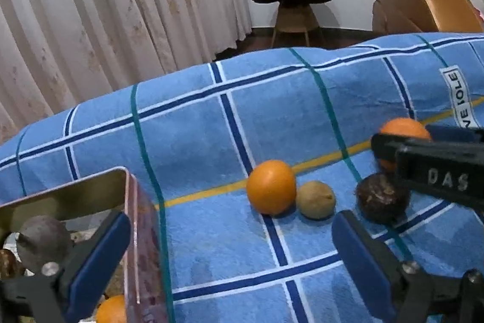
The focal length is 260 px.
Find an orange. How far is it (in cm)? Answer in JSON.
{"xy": [272, 185], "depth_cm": 16.6}
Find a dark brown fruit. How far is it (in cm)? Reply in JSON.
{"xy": [381, 200], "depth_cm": 14.2}
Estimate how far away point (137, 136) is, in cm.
21.3
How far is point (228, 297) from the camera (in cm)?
13.9
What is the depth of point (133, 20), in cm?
104.8
